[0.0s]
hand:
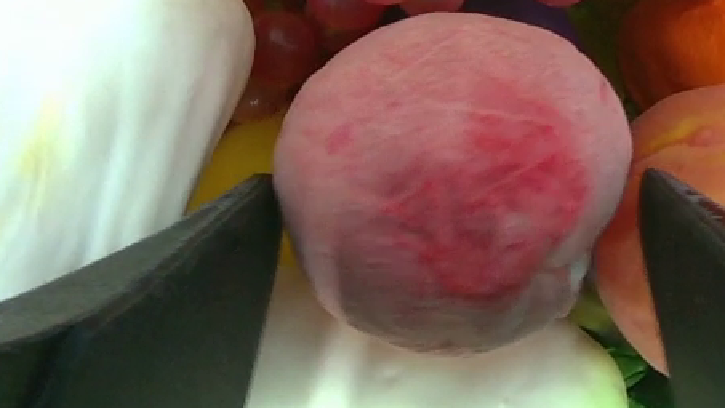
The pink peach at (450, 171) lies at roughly 11.4 centimeters from the camera.
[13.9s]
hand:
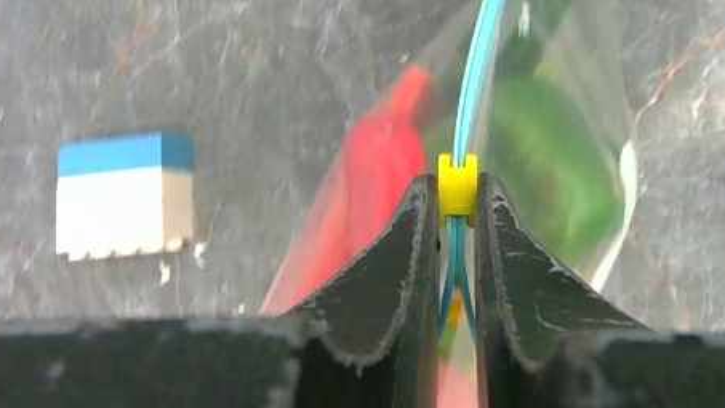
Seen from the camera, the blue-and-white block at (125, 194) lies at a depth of 37.2 centimeters.
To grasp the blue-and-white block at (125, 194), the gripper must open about 7.2 centimeters.
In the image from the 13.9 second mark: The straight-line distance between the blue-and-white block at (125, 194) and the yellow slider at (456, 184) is 30.3 centimeters.
